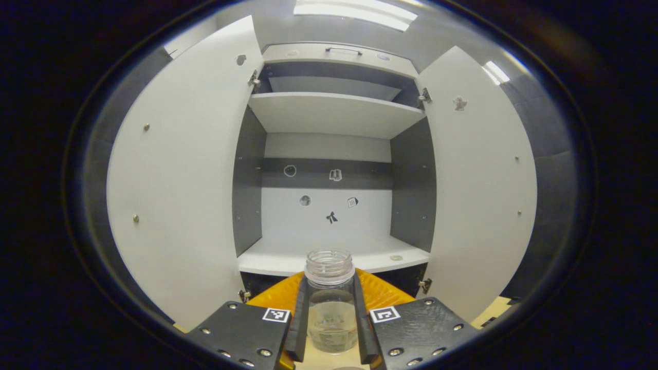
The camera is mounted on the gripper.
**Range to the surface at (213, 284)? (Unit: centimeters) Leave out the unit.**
17.7

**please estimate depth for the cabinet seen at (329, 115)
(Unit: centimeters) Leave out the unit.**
47.1

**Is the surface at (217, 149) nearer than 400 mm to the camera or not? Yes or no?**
yes

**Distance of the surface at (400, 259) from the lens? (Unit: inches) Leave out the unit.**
14.4

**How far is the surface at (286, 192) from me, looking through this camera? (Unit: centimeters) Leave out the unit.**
60.2

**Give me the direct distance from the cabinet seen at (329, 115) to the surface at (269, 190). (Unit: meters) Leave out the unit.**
0.372

